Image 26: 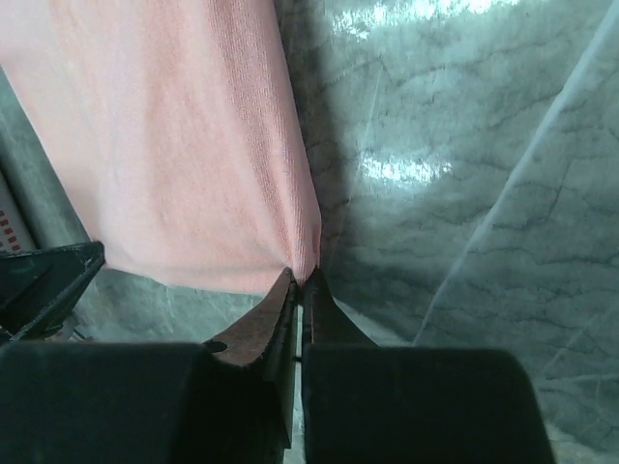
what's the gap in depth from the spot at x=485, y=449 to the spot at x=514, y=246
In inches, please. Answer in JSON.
{"answer_in": 2.7}

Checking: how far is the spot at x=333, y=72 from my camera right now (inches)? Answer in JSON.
{"answer_in": 4.4}

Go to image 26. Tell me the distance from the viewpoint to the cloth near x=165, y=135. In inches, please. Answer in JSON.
{"answer_in": 6.3}

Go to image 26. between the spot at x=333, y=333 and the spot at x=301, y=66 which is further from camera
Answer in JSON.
{"answer": "spot at x=301, y=66"}

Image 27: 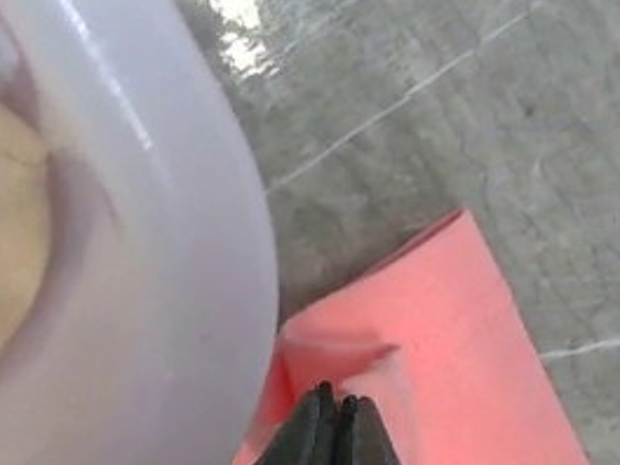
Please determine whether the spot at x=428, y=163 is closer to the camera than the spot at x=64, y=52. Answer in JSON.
{"answer": false}

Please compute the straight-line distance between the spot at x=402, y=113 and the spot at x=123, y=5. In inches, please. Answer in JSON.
{"answer_in": 4.7}

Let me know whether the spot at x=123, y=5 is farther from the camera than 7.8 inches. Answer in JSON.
{"answer": false}

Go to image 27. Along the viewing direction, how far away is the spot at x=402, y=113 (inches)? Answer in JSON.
{"answer_in": 7.9}

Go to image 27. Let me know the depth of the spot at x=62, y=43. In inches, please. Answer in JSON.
{"answer_in": 3.5}

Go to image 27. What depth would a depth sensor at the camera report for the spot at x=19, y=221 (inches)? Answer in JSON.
{"answer_in": 4.7}

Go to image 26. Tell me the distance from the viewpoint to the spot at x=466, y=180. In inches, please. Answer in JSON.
{"answer_in": 3.9}

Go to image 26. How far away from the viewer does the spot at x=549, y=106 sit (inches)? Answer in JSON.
{"answer_in": 3.2}

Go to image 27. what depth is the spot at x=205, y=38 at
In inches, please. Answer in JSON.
{"answer_in": 7.6}

